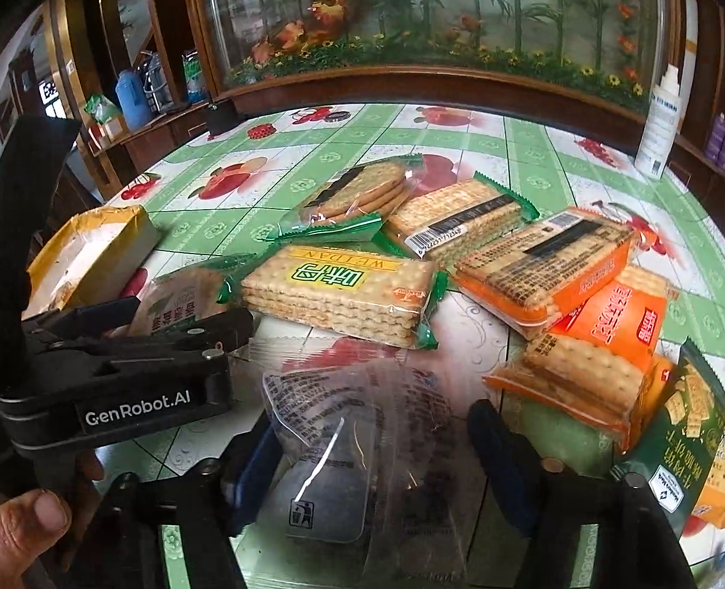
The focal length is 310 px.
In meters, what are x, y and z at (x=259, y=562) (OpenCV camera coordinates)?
(-0.042, 0.101, 0.081)

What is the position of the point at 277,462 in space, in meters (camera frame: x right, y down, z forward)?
(-0.027, 0.050, 0.082)

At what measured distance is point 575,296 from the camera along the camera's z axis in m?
0.114

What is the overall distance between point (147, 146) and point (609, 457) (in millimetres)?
1762

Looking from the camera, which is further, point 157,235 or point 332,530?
point 157,235

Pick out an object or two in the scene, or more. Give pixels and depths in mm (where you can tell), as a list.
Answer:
- rectangular cracker pack [340, 293]: 130 mm
- white bottle [661, 121]
- dark green bag [693, 429]

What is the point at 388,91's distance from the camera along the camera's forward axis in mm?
932

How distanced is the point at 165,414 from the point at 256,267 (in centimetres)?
9.4

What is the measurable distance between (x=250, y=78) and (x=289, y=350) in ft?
4.456

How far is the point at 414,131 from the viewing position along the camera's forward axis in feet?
1.061

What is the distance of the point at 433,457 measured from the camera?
88 millimetres

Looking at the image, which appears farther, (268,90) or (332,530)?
(268,90)

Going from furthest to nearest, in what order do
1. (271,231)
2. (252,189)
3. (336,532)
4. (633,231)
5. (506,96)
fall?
(506,96) > (252,189) > (271,231) > (633,231) > (336,532)

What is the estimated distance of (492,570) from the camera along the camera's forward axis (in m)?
0.072

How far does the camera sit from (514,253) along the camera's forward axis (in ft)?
0.452

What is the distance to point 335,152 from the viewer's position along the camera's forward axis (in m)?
0.299

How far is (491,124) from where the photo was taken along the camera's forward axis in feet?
1.103

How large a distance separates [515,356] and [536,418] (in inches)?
1.18
